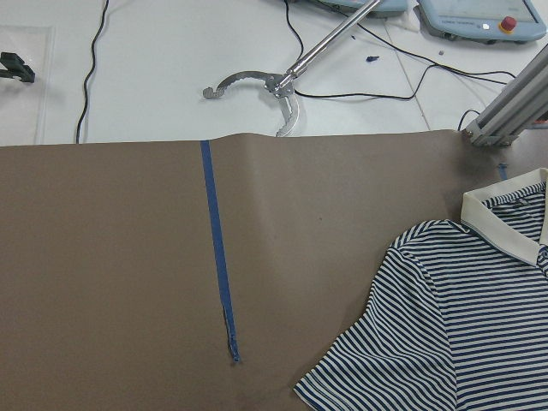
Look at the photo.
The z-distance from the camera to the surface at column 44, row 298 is 36.2 centimetres.
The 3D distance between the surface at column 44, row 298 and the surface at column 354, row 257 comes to 31.0 centimetres.
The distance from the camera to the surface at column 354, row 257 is 44.4 centimetres.
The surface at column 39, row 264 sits 37.5 centimetres from the camera.
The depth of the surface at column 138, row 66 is 64.2 centimetres.
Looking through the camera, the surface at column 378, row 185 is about 49.5 centimetres away.
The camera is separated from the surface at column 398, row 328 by 41.5 centimetres.
